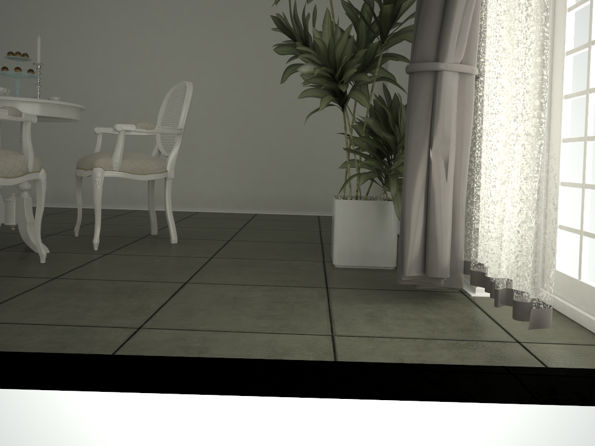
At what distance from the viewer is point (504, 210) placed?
1.65 metres

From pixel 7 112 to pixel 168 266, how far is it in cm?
102

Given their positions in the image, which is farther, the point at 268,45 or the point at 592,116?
the point at 268,45

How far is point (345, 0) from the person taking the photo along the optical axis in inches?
196

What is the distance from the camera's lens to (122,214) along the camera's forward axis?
4.83m

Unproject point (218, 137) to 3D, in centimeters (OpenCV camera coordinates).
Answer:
(-80, -85, 518)

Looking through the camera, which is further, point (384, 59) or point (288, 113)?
point (288, 113)

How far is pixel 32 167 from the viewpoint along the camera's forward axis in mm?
2450

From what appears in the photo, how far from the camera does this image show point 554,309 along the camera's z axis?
2056 mm

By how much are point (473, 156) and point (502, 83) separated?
43 cm

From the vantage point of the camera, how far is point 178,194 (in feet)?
17.2

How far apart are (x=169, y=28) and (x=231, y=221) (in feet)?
6.97

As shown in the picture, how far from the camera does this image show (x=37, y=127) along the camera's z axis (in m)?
5.21

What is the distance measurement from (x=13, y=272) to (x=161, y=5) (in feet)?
11.6

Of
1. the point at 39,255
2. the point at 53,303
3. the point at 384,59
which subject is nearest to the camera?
the point at 53,303

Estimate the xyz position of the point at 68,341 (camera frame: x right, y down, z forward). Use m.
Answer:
(-0.67, 0.35, 1.57)

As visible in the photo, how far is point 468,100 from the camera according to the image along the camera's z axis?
6.65 feet

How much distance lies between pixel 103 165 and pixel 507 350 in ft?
7.64

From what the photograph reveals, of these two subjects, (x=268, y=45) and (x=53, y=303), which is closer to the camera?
(x=53, y=303)

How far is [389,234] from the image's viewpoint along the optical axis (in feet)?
8.85

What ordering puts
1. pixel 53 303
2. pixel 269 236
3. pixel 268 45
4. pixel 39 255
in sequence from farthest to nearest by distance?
1. pixel 268 45
2. pixel 269 236
3. pixel 39 255
4. pixel 53 303

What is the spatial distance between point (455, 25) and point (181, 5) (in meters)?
3.91

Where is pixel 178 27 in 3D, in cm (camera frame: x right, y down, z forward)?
(-120, -195, 506)
